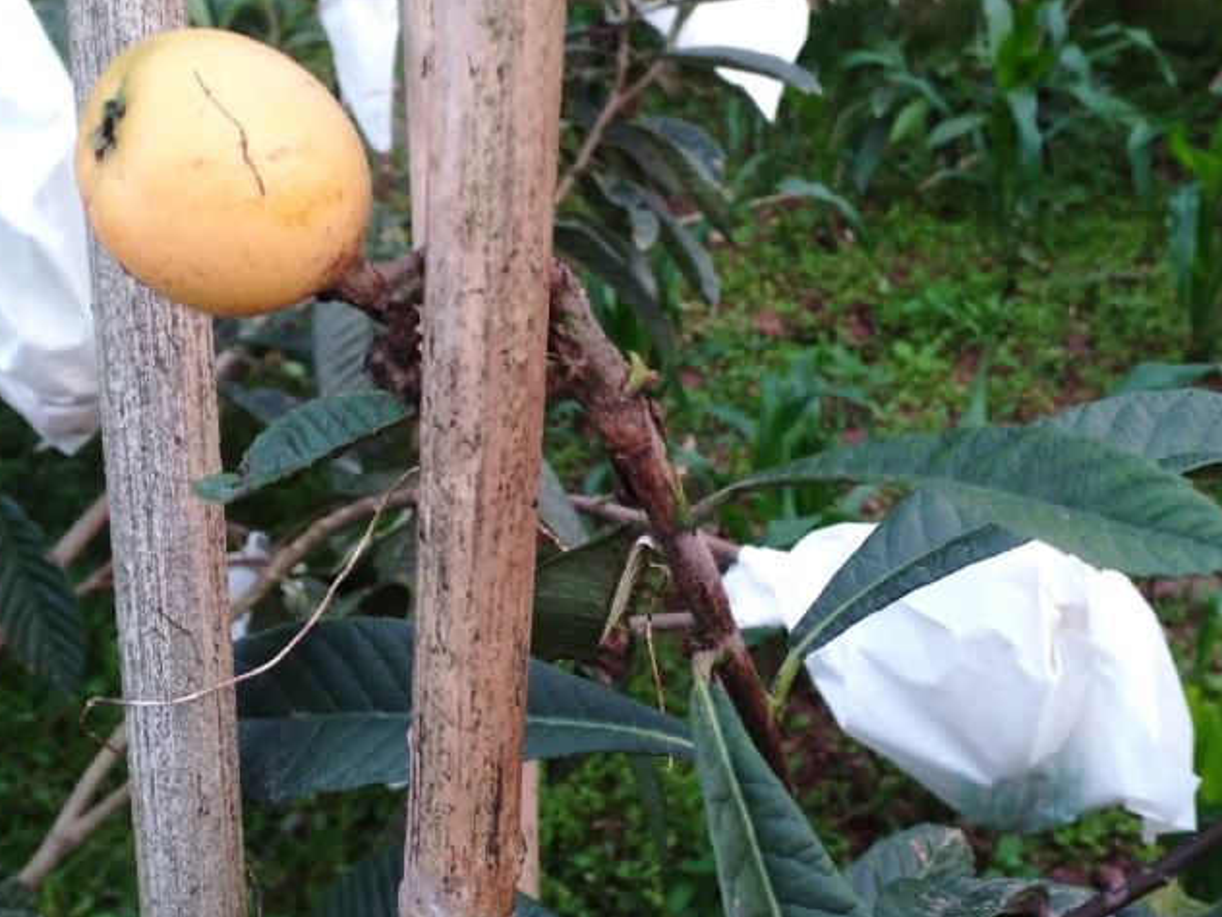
Width-wise, the woody brown branch at (621, 443) comes in at 1.4 centimetres.
The camera is separated from the woody brown branch at (621, 443) by 57.4 centimetres.
The camera is separated from the dark green leaf underside at (372, 712) by 74.3 centimetres.
